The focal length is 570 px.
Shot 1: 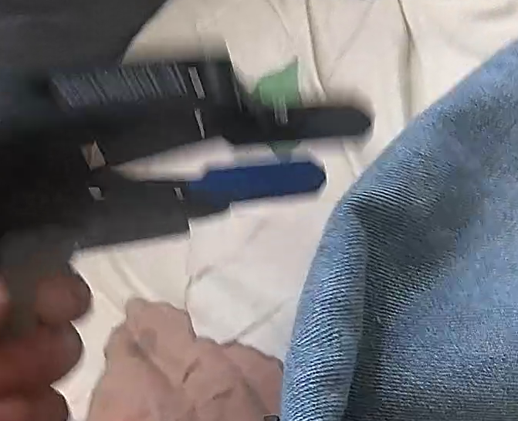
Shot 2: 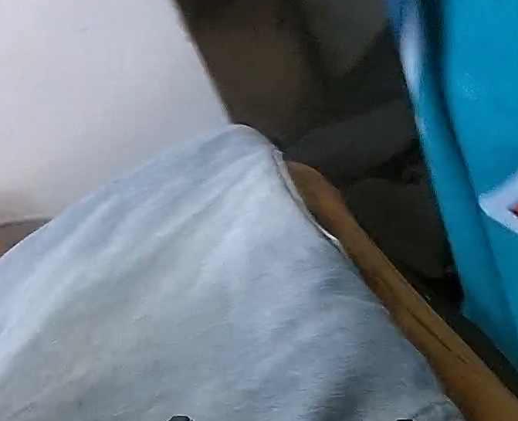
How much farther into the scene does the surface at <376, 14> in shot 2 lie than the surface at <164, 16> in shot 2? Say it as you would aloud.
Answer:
Eighteen centimetres.
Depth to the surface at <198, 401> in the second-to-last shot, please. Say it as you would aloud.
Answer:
Thirty-three centimetres.
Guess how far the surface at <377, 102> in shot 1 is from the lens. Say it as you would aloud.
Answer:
Thirty-five centimetres.
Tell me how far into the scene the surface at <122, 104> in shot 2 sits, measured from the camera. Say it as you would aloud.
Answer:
Forty-one centimetres.
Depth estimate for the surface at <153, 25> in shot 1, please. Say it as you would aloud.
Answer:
Fifty-six centimetres.
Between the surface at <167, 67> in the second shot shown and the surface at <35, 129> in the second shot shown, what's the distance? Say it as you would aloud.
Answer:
Eleven centimetres.
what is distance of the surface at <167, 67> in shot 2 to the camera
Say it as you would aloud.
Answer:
Forty centimetres.
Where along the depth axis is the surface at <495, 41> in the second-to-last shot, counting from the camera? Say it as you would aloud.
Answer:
Thirty-four centimetres.
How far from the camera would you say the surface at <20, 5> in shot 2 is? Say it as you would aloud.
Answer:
Thirty-seven centimetres.
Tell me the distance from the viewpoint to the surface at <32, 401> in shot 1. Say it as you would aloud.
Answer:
Seventeen centimetres.
